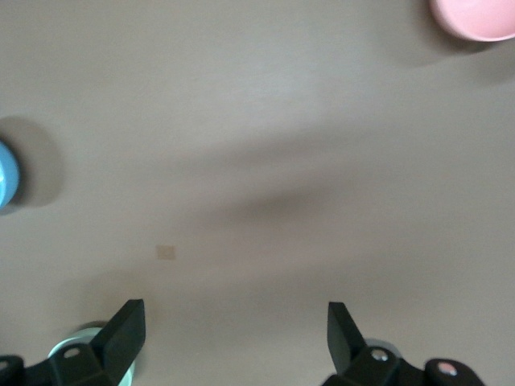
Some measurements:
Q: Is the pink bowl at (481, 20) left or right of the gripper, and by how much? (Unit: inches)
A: Roughly 11.1 inches to the right.
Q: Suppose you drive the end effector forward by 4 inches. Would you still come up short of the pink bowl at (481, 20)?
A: yep
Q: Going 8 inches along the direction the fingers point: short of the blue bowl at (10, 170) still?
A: yep
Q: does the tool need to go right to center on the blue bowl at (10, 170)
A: nope
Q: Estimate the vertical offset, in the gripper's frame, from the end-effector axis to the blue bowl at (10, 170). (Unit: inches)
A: Looks like 2.4 inches up.
